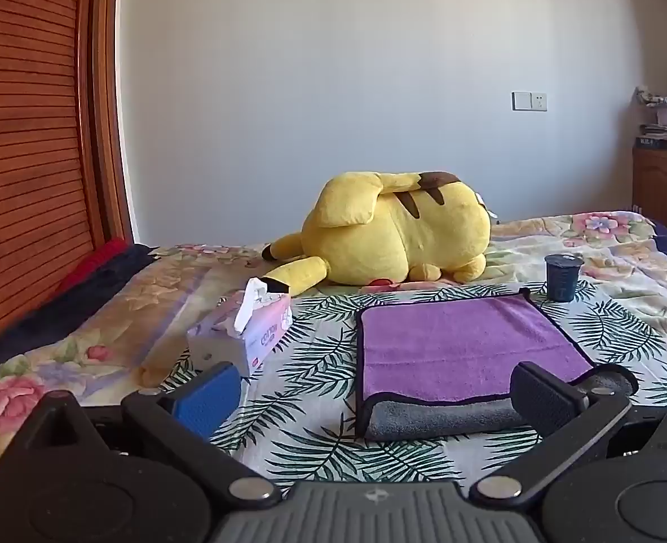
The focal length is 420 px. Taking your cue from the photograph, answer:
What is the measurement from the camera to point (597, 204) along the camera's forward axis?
1.707 metres

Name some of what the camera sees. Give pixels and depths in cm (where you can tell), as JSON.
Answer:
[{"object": "dark blue cup", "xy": [564, 276], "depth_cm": 59.6}, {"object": "wooden wardrobe", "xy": [3, 103]}, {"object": "tissue box", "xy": [245, 335], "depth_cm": 48.7}, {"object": "purple towel", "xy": [459, 346], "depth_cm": 51.2}, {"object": "yellow plush toy", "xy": [397, 233], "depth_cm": 80.2}]

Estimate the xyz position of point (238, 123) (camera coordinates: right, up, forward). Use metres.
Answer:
(-0.430, 0.645, 1.737)

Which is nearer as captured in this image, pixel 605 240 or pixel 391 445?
pixel 391 445

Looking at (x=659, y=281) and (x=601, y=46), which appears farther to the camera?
(x=601, y=46)

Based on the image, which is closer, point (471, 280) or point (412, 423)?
point (412, 423)

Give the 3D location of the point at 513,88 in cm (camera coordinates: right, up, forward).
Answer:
(77.3, 80.8, 159.2)

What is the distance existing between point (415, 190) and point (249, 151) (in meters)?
1.154

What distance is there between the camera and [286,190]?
1823 millimetres

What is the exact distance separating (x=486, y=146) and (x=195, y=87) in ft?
4.351

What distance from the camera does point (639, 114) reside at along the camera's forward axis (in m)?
1.537

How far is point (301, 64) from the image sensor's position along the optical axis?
1.637 meters

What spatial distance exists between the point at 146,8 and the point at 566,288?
2.066 metres

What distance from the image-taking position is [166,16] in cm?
158.9

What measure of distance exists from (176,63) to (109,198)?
108.3 centimetres

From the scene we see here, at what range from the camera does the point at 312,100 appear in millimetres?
1689

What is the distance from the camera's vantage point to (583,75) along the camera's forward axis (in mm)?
1526

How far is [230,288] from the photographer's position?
2.762ft
